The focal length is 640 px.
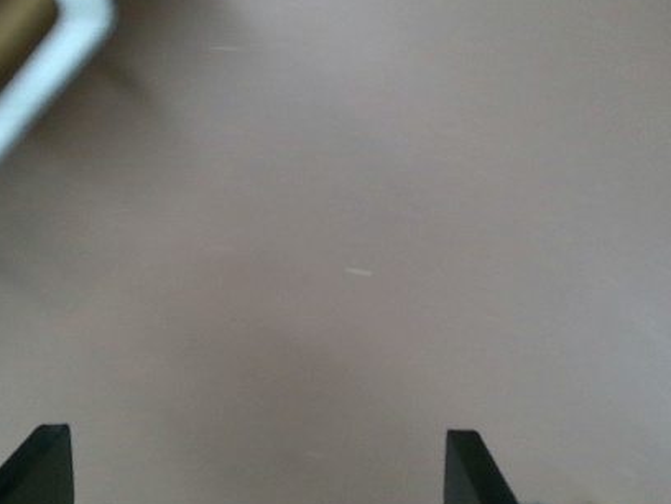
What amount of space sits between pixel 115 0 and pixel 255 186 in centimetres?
16.3

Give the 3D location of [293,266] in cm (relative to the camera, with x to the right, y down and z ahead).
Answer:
(-3.1, 1.0, 46.8)

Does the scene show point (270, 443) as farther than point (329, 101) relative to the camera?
Yes

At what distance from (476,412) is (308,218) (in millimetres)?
196

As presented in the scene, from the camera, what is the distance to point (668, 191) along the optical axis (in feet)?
1.557

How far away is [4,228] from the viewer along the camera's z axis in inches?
17.72

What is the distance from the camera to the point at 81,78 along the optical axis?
435 millimetres

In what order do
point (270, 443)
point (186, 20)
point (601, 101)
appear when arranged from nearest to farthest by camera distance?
point (186, 20) < point (601, 101) < point (270, 443)

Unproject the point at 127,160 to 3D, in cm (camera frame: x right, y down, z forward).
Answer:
(-14.9, -6.6, 44.7)

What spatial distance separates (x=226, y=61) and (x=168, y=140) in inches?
2.74

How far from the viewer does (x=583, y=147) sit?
465 mm

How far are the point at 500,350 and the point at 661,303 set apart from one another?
0.413 ft

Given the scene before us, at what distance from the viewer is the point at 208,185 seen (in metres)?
0.454

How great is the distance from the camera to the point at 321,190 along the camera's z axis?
0.459 metres

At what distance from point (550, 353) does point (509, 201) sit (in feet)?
0.393

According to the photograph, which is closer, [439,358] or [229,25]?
[229,25]

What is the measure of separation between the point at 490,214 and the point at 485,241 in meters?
0.020

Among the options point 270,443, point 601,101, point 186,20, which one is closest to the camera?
point 186,20

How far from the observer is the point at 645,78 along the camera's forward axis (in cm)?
45.9

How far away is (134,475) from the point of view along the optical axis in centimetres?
48.9

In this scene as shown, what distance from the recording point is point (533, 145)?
0.463 metres

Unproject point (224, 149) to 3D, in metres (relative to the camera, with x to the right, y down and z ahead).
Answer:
(-0.080, -0.074, 0.450)

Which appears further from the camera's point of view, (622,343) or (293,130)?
(622,343)
